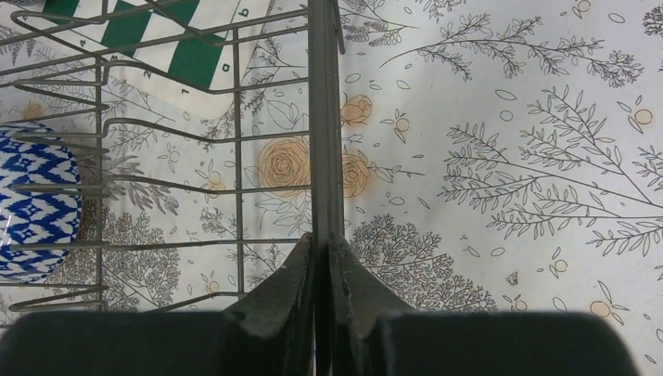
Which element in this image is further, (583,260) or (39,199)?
(39,199)

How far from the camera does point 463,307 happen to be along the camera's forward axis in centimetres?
21.5

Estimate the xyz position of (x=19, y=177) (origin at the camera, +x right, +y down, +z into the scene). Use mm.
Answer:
(-192, -6, 241)

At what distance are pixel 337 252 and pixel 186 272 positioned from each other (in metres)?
0.19

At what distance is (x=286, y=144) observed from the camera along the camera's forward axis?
0.832 ft

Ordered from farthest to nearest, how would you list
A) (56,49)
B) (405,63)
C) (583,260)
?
(56,49) → (405,63) → (583,260)

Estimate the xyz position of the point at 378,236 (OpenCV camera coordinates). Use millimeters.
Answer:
(27, 28, 232)

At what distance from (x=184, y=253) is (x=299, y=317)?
22.1 cm

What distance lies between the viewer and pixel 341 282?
94 mm

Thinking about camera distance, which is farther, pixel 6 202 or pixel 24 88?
pixel 24 88

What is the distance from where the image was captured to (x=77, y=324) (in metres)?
0.03

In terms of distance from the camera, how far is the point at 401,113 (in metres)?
0.23

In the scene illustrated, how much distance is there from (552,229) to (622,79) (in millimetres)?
83

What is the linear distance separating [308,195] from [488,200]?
0.10 meters

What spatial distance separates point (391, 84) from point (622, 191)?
5.16 inches

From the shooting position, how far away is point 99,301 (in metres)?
0.29

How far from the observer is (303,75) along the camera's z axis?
0.25 meters

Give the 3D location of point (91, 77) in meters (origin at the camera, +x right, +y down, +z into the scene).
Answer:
(-0.187, -0.086, 0.307)

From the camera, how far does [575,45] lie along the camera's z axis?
0.21m

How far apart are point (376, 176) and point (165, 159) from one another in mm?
151

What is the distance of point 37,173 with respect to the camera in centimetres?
24.7

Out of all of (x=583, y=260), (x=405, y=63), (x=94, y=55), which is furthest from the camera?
(x=94, y=55)

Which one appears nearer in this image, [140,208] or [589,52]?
[589,52]
